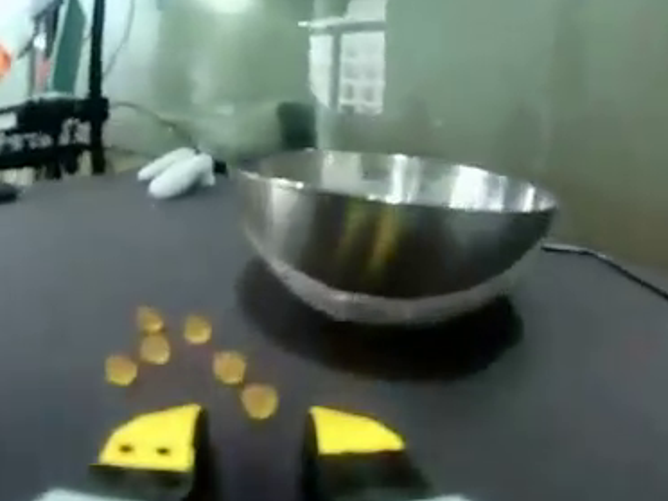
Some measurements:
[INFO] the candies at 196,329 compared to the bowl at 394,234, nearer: The bowl
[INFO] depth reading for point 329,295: 17.2 cm
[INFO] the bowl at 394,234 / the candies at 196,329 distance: 12.8 cm
